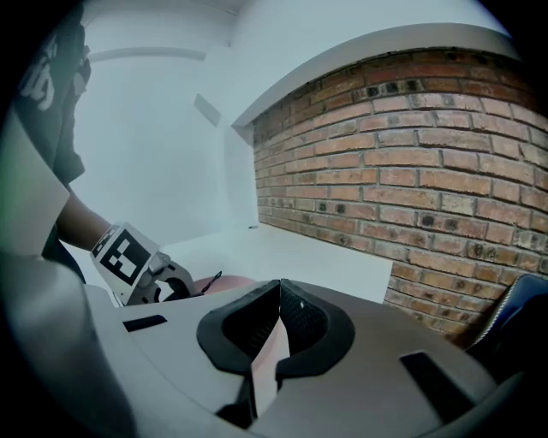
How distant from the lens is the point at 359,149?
0.362 m

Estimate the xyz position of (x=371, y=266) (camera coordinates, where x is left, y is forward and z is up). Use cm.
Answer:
(-28.3, 33.4, -14.8)

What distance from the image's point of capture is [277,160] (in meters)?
0.659

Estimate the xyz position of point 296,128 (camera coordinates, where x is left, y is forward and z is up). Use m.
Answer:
(-0.085, 0.527, 0.412)

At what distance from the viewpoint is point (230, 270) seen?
1.247 feet

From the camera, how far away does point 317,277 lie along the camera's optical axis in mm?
326

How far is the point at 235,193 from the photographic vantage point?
0.817m

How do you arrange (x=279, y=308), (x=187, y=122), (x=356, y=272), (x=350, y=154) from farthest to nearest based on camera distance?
(x=187, y=122) → (x=350, y=154) → (x=356, y=272) → (x=279, y=308)

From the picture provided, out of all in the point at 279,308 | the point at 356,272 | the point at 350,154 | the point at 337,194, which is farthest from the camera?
the point at 337,194

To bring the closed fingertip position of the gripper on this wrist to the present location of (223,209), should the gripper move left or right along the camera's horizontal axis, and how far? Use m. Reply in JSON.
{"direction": "left", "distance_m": 0.347}

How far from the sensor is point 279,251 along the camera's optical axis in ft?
1.632

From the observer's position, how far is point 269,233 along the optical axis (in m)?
0.688

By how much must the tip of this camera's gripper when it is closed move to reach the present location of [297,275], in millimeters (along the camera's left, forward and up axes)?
(-61, 241, -108)

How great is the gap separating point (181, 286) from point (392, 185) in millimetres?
580

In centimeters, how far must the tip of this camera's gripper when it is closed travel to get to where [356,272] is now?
33.1

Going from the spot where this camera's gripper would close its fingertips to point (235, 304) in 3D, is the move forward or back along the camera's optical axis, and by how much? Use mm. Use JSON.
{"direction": "back", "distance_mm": 37}

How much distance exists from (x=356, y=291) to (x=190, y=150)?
0.982m

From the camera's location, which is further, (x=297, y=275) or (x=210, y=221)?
(x=210, y=221)

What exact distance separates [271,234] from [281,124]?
1.910 ft

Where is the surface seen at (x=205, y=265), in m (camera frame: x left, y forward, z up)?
(0.256, 0.406, -0.167)

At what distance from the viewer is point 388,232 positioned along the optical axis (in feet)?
1.124

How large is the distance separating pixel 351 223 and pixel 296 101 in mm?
597

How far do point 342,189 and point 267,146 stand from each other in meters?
0.503

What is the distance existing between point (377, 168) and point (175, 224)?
100.5 centimetres

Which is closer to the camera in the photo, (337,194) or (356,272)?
(356,272)

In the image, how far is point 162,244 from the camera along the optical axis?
63.5 centimetres

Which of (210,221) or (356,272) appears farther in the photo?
(210,221)
